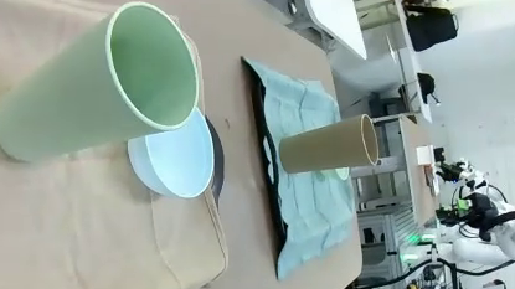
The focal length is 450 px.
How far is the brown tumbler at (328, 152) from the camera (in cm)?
76.1
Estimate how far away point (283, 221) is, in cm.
72.8
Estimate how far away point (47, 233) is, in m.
0.368
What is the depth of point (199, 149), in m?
0.498
